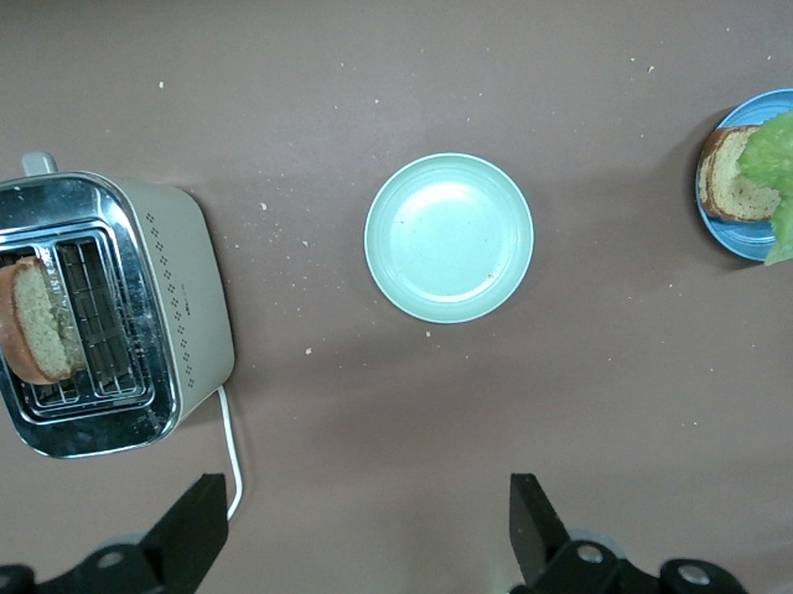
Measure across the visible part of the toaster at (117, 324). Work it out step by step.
Real span ≈ 23.9 cm
Opposite edges: (117, 181), (117, 451)
Apparent span = 451 - 181 = 270 px
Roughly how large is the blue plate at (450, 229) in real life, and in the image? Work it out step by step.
Real span ≈ 20.0 cm
Opposite edges: (389, 298), (509, 178)
Apparent span = sqrt((509 - 389)^2 + (298 - 178)^2) = 170 px
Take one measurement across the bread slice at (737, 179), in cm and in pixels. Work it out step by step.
Real span ≈ 10.7 cm
Opposite edges: (730, 128), (743, 220)
Apparent span = sqrt((743 - 730)^2 + (220 - 128)^2) = 93 px
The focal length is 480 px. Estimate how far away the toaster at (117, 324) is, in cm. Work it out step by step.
Distance = focal length * real span / apparent span = 480 * 23.9 / 270 = 42.5 cm
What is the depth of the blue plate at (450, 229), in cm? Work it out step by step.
Distance = focal length * real span / apparent span = 480 * 20.0 / 170 = 56.5 cm
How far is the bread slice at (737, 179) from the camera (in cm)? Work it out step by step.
Distance = focal length * real span / apparent span = 480 * 10.7 / 93 = 55.2 cm
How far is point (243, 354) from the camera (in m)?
0.605
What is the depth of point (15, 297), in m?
0.371
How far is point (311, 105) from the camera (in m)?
0.560
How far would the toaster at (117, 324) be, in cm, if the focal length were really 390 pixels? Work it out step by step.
Distance = focal length * real span / apparent span = 390 * 23.9 / 270 = 34.5 cm
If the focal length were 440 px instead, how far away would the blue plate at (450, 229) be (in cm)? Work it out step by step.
Distance = focal length * real span / apparent span = 440 * 20.0 / 170 = 51.8 cm
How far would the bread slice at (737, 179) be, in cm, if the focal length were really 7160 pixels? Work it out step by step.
Distance = focal length * real span / apparent span = 7160 * 10.7 / 93 = 823.8 cm
